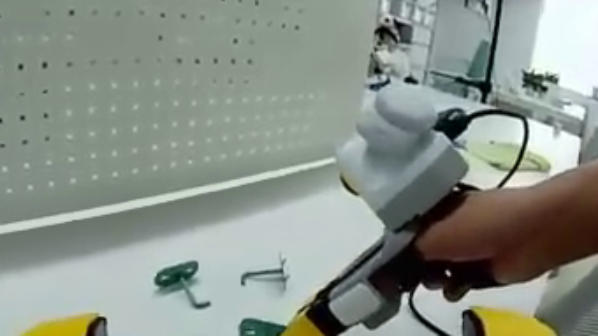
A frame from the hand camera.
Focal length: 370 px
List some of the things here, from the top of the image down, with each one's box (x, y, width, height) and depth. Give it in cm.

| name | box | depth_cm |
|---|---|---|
| green potted plant | [522, 69, 37, 28] | 324.6 |
| green metal hook | [153, 260, 58, 50] | 31.4 |

